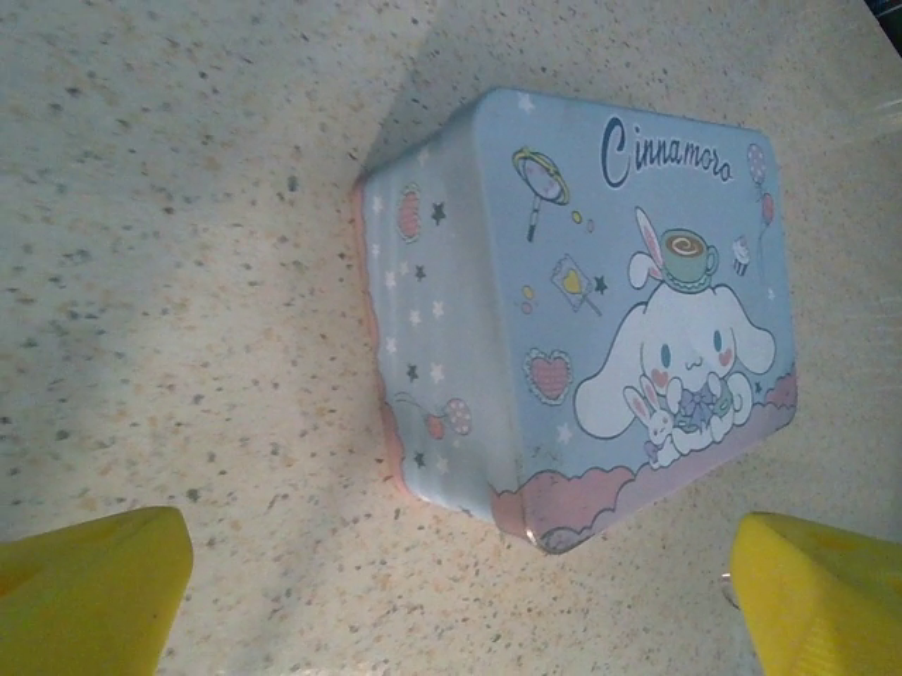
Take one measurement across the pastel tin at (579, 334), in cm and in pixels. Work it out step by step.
Physical span: about 12.7 cm
Endpoints: (557, 97), (599, 532)
Span in the image = sqrt((599 - 557)^2 + (532 - 97)^2) = 437 px
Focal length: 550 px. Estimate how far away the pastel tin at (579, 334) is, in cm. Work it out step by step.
Depth = focal length * physical span / span in the image = 550 * 12.7 / 437 = 16.0 cm
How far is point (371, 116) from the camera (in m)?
0.207
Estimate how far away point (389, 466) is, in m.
0.205
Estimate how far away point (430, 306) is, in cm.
16.9
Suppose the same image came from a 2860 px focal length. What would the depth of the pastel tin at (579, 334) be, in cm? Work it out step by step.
Depth = focal length * physical span / span in the image = 2860 * 12.7 / 437 = 83.1 cm
